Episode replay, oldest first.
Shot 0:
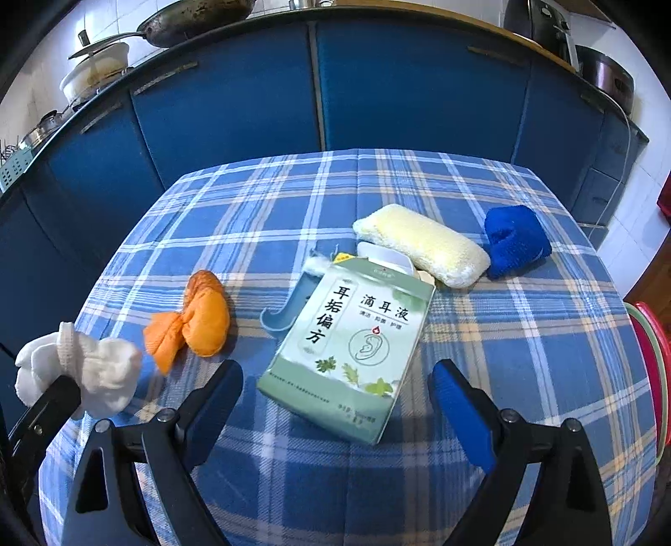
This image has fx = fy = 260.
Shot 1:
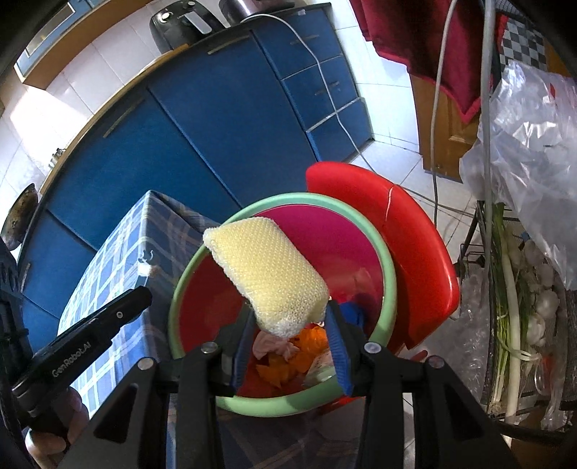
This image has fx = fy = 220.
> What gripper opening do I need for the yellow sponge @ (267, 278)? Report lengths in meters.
0.042 metres
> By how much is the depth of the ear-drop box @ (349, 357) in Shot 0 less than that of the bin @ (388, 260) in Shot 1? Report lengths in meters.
0.077 metres
